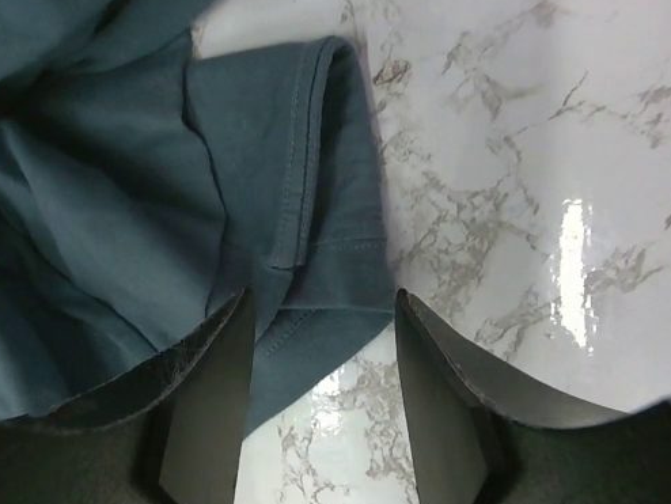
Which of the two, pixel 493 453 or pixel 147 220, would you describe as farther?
pixel 147 220

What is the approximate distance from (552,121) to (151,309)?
0.150 m

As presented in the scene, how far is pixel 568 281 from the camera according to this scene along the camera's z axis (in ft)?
0.559

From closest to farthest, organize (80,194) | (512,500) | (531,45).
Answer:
(512,500) → (531,45) → (80,194)

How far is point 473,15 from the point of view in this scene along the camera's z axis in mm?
167

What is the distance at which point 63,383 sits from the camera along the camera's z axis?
195 millimetres

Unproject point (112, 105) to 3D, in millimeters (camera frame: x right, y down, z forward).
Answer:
(-84, -55, 195)

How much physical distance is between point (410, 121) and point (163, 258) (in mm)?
96

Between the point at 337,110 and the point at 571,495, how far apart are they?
148 millimetres

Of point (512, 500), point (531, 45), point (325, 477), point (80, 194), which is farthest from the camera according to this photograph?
point (325, 477)

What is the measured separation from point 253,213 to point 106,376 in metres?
0.088

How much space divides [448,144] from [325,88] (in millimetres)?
46

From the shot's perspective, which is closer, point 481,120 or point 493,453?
point 493,453

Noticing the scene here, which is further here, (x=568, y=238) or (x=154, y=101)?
(x=154, y=101)

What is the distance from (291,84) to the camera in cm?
17.7

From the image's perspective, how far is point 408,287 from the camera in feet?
0.613

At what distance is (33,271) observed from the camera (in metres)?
0.207

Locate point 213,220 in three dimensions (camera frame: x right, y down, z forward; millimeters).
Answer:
(-45, -12, 195)

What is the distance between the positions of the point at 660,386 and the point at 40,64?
237mm

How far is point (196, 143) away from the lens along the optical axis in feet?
0.637

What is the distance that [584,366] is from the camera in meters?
0.173

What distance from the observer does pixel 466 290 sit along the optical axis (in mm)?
181

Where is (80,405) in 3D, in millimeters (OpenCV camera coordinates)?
(-36, 22, 76)
